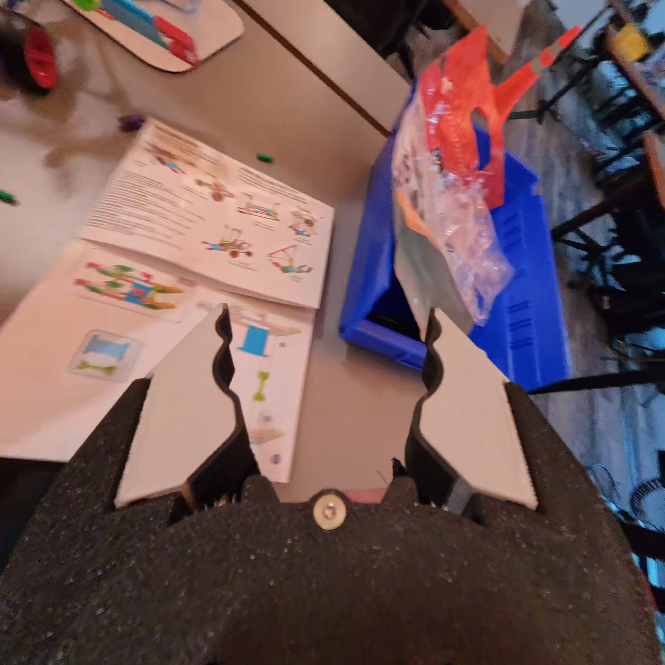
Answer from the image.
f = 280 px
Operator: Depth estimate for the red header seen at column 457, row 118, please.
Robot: 0.319 meters
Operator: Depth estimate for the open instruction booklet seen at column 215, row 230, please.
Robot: 0.258 meters
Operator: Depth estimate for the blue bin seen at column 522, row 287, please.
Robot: 0.330 meters
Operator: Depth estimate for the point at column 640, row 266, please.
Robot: 2.162 meters
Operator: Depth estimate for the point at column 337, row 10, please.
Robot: 1.042 meters
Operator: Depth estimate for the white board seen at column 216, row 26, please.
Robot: 0.334 meters
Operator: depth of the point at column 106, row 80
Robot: 0.259 meters
